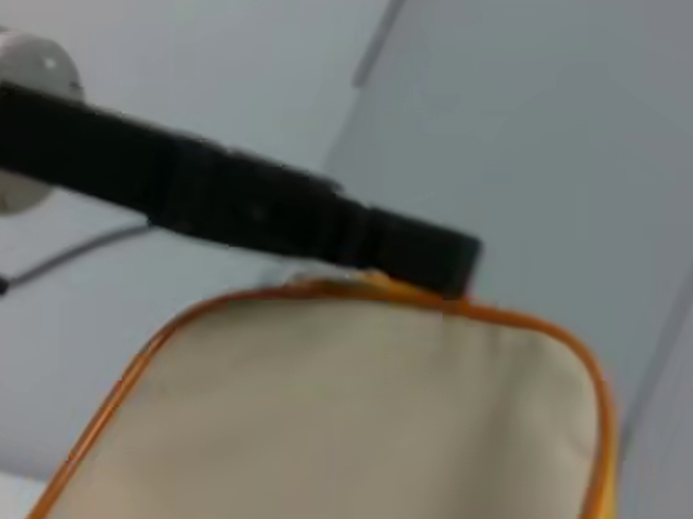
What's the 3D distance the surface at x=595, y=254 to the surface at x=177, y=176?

Close to 0.473 m.

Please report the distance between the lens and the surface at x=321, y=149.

Approximately 0.920 m.

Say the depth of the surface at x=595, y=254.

I'd estimate 0.646 m.

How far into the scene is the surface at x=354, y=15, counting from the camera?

Roughly 0.909 m.

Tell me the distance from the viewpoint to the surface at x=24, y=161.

I'd estimate 0.246 m.

